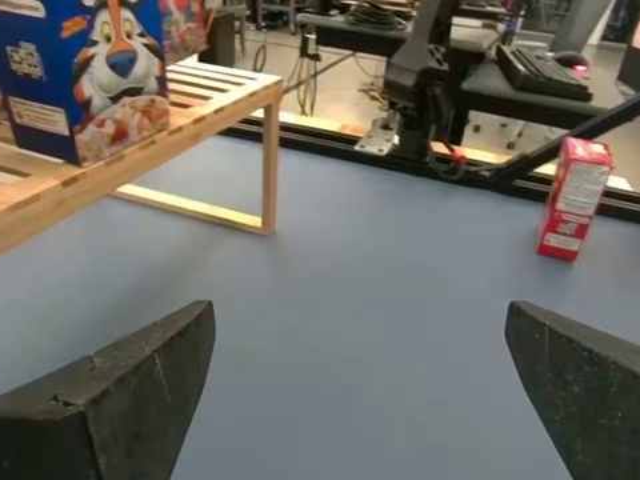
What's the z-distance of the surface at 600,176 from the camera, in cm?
44.0
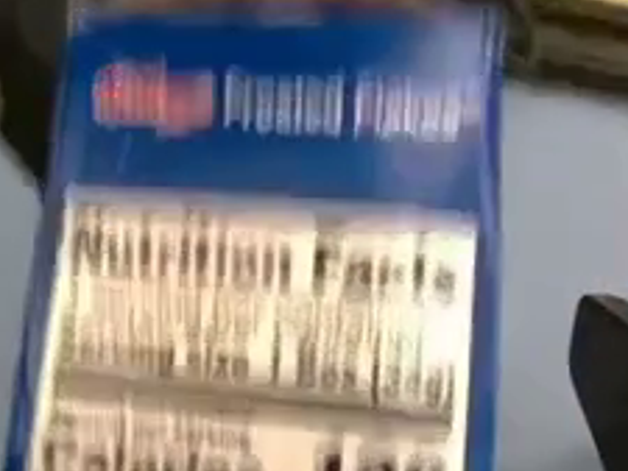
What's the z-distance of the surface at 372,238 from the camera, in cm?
7.1
